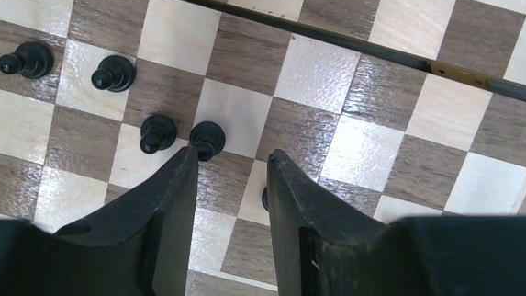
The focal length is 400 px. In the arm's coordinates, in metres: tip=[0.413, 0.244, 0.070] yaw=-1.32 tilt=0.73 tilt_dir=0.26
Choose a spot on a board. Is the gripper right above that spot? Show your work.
Board: pixel (416, 143)
Going straight down, the gripper lands at: (231, 141)
Offset right in the picture ≈ 0.082 m
Offset up in the picture ≈ -0.001 m
Picture right, in the arm's axes = (cos(yaw), sin(yaw)) = (cos(-1.32), sin(-1.32)) = (0.248, -0.969)
Picture up, in the arm's axes = (-sin(yaw), cos(yaw)) = (0.969, 0.248)
Move = offset right × picture right + offset up × picture up = 0.082 × (0.248, -0.969) + (-0.001) × (0.969, 0.248) = (0.019, -0.080) m
Goal = tip + move = (0.413, 0.244) + (0.019, -0.080) = (0.432, 0.164) m
Distance to move = √(0.019² + (-0.080)²) = 0.082 m
Lined up (within 0.02 m)? 0.082 ≥ 0.02, so no
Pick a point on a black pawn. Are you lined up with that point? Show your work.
Black pawn: pixel (27, 62)
Going straight down, the gripper lands at: (231, 141)
Offset right in the picture ≈ -0.081 m
Offset up in the picture ≈ 0.035 m
Picture right, in the arm's axes = (cos(yaw), sin(yaw)) = (cos(-1.32), sin(-1.32)) = (0.248, -0.969)
Picture up, in the arm's axes = (-sin(yaw), cos(yaw)) = (0.969, 0.248)
Move = offset right × picture right + offset up × picture up = -0.081 × (0.248, -0.969) + 0.035 × (0.969, 0.248) = (0.014, 0.087) m
Goal = tip + move = (0.413, 0.244) + (0.014, 0.087) = (0.427, 0.331) m
Distance to move = √(0.014² + 0.087²) = 0.088 m
Lined up (within 0.02 m)? 0.088 ≥ 0.02, so no
